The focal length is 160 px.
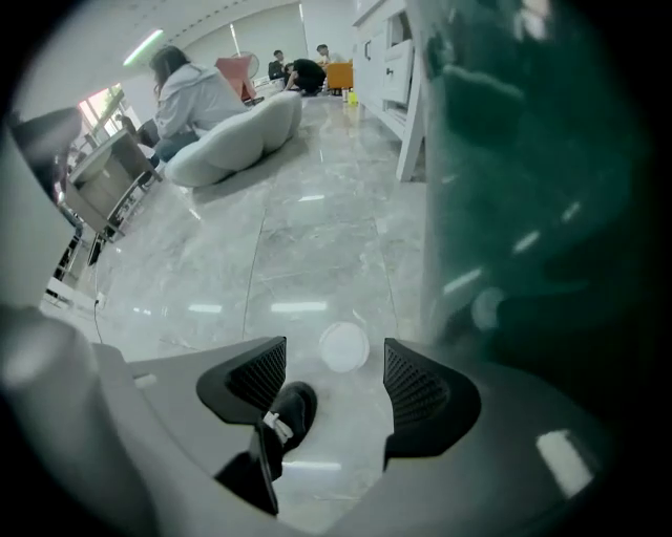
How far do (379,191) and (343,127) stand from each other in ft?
2.627

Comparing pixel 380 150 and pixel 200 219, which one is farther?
pixel 380 150

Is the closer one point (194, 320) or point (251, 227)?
point (194, 320)

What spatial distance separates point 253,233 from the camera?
52.2 cm

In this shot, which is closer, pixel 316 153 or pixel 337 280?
pixel 337 280

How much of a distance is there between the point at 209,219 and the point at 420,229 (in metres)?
0.860

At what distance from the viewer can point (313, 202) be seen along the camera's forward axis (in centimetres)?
56.6

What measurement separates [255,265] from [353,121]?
1.326 m

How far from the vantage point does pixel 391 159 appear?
27.09 inches

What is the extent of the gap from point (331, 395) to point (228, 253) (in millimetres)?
535

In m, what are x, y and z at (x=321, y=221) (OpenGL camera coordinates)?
(-0.050, 0.138, -0.521)

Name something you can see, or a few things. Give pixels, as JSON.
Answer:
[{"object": "white cap", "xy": [344, 347]}]

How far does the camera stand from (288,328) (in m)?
0.371

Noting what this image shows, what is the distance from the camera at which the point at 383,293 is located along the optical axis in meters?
0.398

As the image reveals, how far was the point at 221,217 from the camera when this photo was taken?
1.913 ft

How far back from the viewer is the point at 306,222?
52.3 cm

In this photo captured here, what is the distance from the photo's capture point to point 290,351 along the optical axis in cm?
34.5

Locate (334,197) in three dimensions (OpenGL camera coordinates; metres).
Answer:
(-0.009, 0.245, -0.571)
